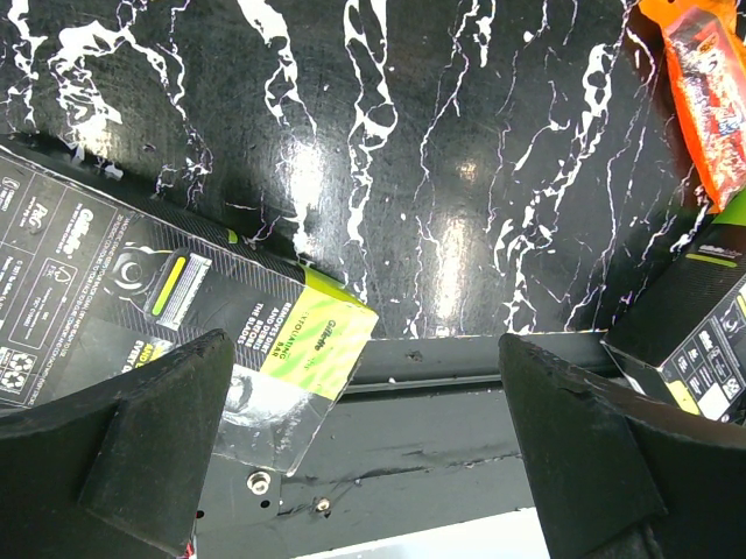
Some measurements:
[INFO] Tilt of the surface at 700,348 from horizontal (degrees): 0 degrees
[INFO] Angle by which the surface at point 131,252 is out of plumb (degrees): 87 degrees
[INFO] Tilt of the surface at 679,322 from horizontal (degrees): 89 degrees
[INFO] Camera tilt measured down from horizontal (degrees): 65 degrees
